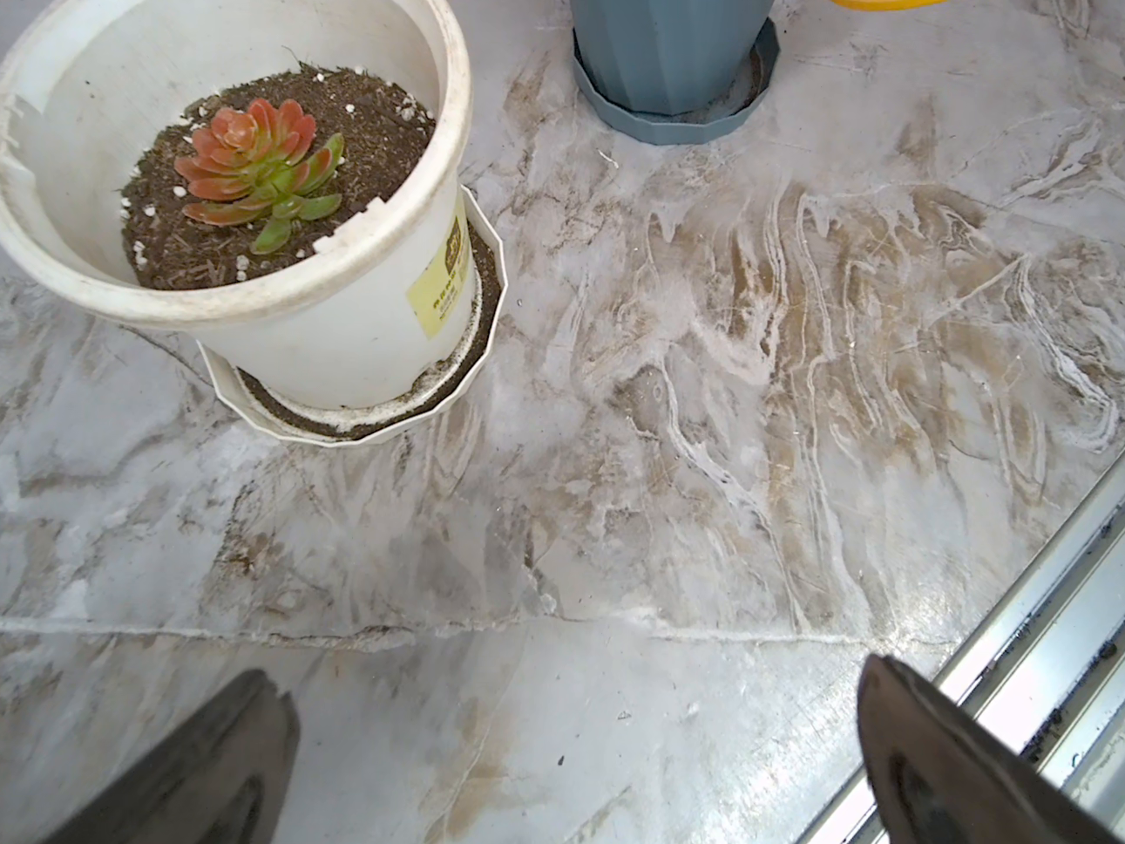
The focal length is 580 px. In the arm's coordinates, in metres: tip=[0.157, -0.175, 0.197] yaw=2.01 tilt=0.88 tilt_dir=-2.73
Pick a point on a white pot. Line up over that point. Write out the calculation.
White pot: pixel (198, 17)
Going straight down, the gripper lands at: (559, 658)
Offset right in the picture ≈ -0.153 m
Offset up in the picture ≈ 0.229 m
Picture right, in the arm's axes = (cos(yaw), sin(yaw)) = (cos(2.01), sin(2.01)) = (-0.425, 0.905)
Picture up, in the arm's axes = (-sin(yaw), cos(yaw)) = (-0.905, -0.425)
Move = offset right · picture right + offset up · picture up = -0.153 · (-0.425, 0.905) + 0.229 · (-0.905, -0.425) = (-0.142, -0.236) m
Goal = tip + move = (0.157, -0.175) + (-0.142, -0.236) = (0.015, -0.411) m
Length of the move = √((-0.142)² + (-0.236)²) = 0.275 m
Already lined up (within 0.02 m)? 0.275 ≥ 0.02, so no
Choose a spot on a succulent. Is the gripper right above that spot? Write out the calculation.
Succulent: pixel (250, 173)
Going straight down, the gripper lands at: (559, 658)
Offset right in the picture ≈ -0.124 m
Offset up in the picture ≈ 0.164 m
Picture right, in the arm's axes = (cos(yaw), sin(yaw)) = (cos(2.01), sin(2.01)) = (-0.425, 0.905)
Picture up, in the arm's axes = (-sin(yaw), cos(yaw)) = (-0.905, -0.425)
Move = offset right · picture right + offset up · picture up = -0.124 · (-0.425, 0.905) + 0.164 · (-0.905, -0.425) = (-0.096, -0.182) m
Goal = tip + move = (0.157, -0.175) + (-0.096, -0.182) = (0.061, -0.357) m
Length of the move = √((-0.096)² + (-0.182)²) = 0.206 m
Lined up (within 0.02 m)? 0.206 ≥ 0.02, so no
